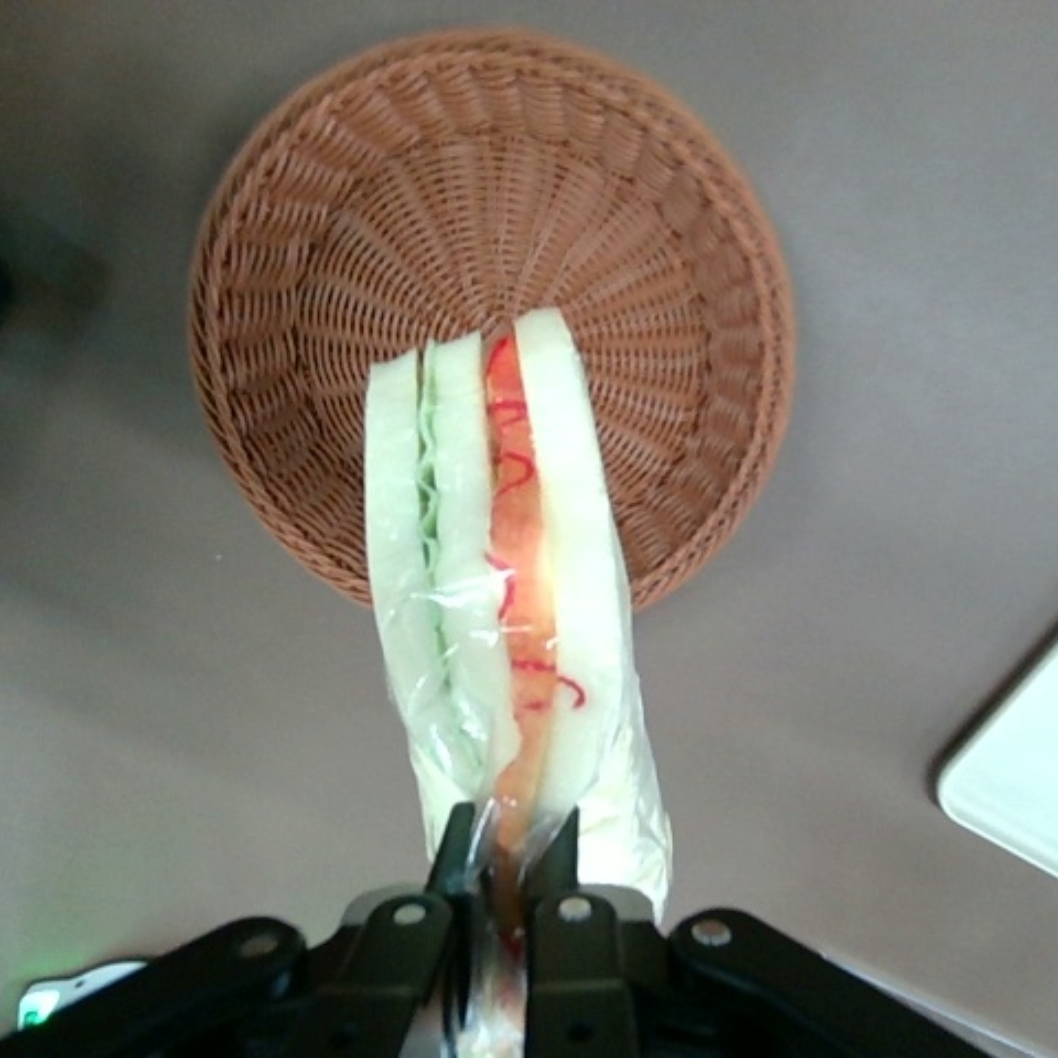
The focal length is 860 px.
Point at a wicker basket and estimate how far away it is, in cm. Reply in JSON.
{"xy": [457, 181], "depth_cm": 42.7}
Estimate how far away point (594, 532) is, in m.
0.16
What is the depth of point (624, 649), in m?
0.16
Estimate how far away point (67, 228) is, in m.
0.44
